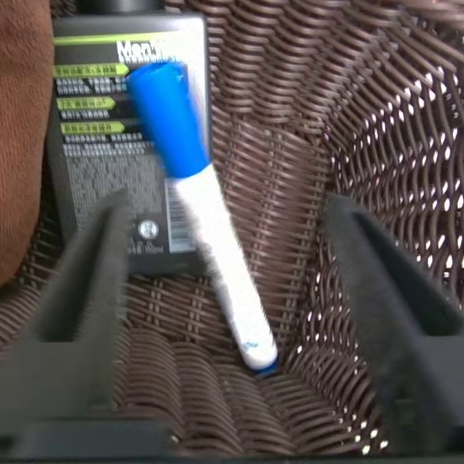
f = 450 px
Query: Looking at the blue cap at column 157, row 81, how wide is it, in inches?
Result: 0.7
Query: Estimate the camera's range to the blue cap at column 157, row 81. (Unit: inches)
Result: 5.8
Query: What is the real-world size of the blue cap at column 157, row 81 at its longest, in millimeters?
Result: 42
